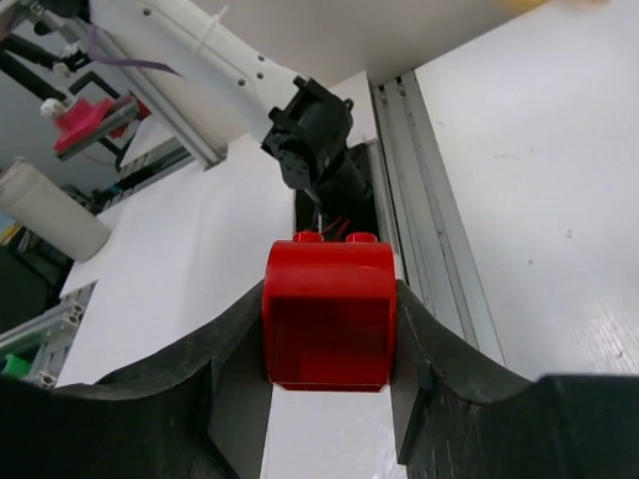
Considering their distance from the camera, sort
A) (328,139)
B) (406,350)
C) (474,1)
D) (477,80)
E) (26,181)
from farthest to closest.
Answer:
(26,181), (474,1), (477,80), (328,139), (406,350)

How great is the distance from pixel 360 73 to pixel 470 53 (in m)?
0.184

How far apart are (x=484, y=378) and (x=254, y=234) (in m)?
0.581

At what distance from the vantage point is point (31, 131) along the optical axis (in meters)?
2.540

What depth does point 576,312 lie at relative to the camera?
0.350 m

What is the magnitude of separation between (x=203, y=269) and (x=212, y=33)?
31.5 cm

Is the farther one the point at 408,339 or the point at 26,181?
the point at 26,181

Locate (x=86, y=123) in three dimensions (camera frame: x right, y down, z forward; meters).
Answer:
(-0.640, -0.319, 1.360)

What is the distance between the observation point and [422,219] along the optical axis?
506 mm

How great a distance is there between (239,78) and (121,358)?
1.276 feet

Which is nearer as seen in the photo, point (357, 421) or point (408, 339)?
point (408, 339)

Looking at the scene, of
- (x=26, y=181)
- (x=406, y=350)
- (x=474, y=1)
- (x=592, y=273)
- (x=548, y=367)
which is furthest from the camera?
(x=26, y=181)

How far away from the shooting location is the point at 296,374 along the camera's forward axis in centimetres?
12.0

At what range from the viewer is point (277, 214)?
64.3 cm

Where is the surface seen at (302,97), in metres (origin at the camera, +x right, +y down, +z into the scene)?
(-0.016, -0.137, 0.467)

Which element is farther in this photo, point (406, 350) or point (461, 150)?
point (461, 150)

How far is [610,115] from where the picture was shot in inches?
17.62

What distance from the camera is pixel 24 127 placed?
8.294 feet

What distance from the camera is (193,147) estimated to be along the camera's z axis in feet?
2.705

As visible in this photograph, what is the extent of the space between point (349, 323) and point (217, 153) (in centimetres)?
76.6

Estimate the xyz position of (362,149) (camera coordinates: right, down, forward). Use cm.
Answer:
(5.7, -11.7, 62.8)

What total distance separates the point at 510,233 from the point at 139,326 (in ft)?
1.581

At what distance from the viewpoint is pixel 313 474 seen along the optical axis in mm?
381
